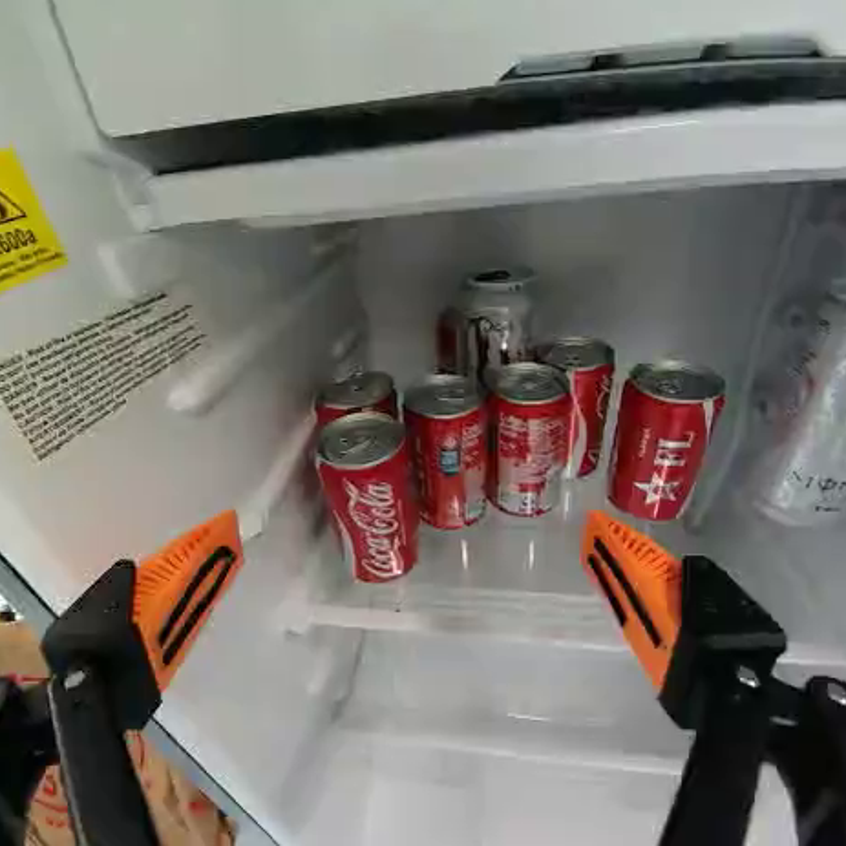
Q: Tell me how far into the scene the red can at (x=671, y=399) sits, measured from the camera.
A: 26.5 cm
Q: If you measured the red can at (x=671, y=399) with a tape, what would you get along its longest side?
A: 10.7 cm
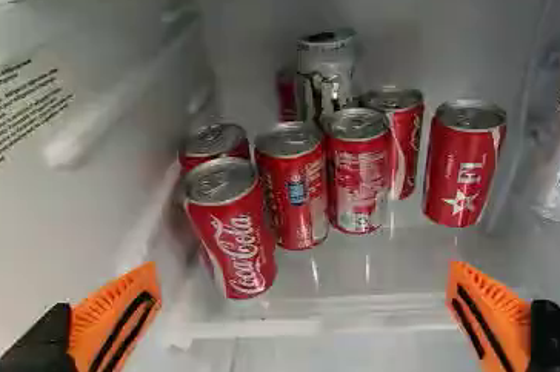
Q: Tell me how far into the scene the red can at (x=466, y=129) sits, measured from the camera.
A: 28.2 cm
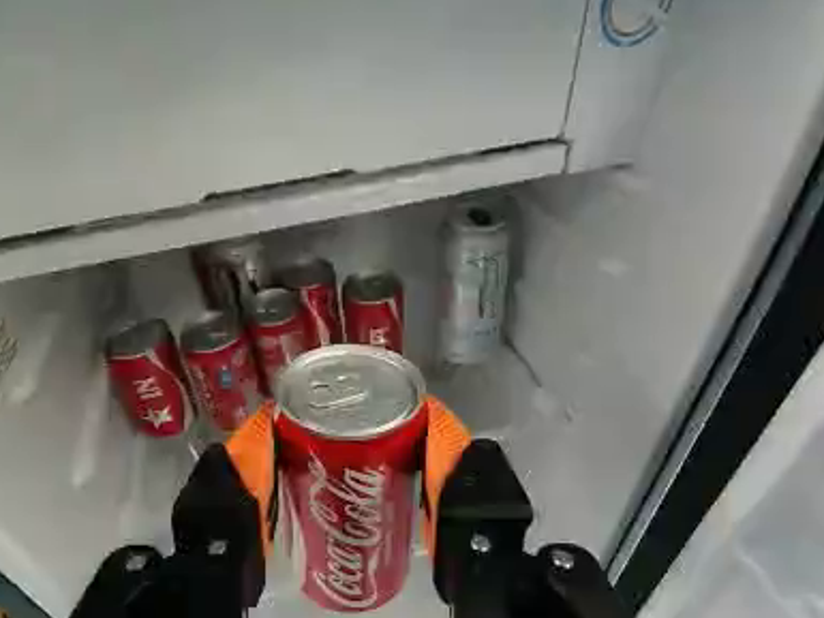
Q: Tell me how far into the scene the silver can at (x=476, y=229) sits, measured from the camera.
A: 42.8 cm
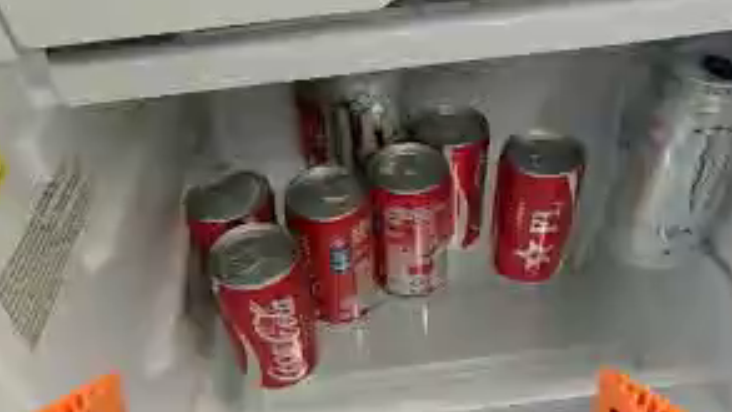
Q: Tell me how far into the scene the silver can at (x=688, y=148) sits, measured from the camera.
A: 37.3 cm
